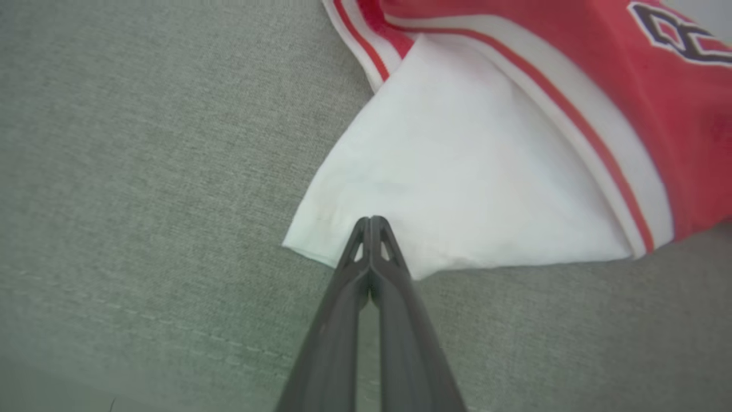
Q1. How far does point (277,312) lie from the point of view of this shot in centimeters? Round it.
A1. approx. 10 cm

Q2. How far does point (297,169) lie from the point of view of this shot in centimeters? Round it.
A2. approx. 11 cm

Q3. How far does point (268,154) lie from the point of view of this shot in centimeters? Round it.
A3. approx. 11 cm

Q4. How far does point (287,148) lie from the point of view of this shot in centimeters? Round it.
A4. approx. 11 cm

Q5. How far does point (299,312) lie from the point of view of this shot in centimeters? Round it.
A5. approx. 10 cm

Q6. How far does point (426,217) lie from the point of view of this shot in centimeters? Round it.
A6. approx. 11 cm

